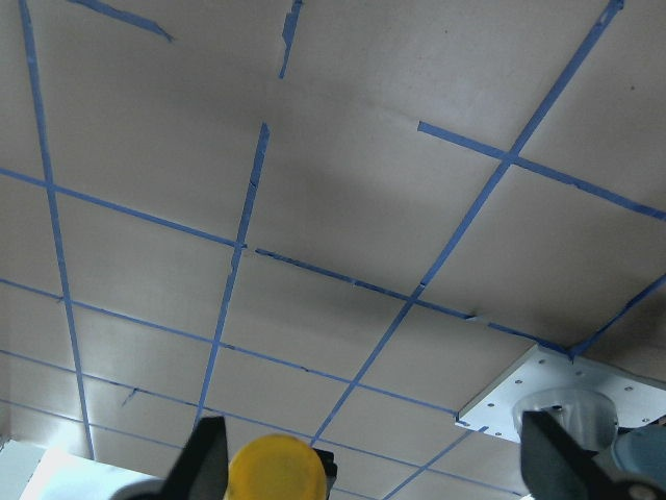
<question>How much distance separates the camera from the point at (625, 351)?
a) 439 mm
b) 655 mm</question>
<answer>b) 655 mm</answer>
<question>I want to know how far the point at (283, 404) is from the camera.
a) 504 mm
b) 882 mm
c) 288 mm</question>
<answer>b) 882 mm</answer>
<question>Does the point at (381, 472) or the point at (13, 346) sit farther from the camera?
a) the point at (13, 346)
b) the point at (381, 472)</question>
<answer>b) the point at (381, 472)</answer>
<question>Check which of the point at (376, 381) and the point at (475, 260) is farther from the camera.
a) the point at (475, 260)
b) the point at (376, 381)</question>
<answer>b) the point at (376, 381)</answer>
<question>what is distance between the point at (86, 433) and the point at (381, 472)
a) 678 mm
b) 414 mm
c) 1110 mm</question>
<answer>a) 678 mm</answer>
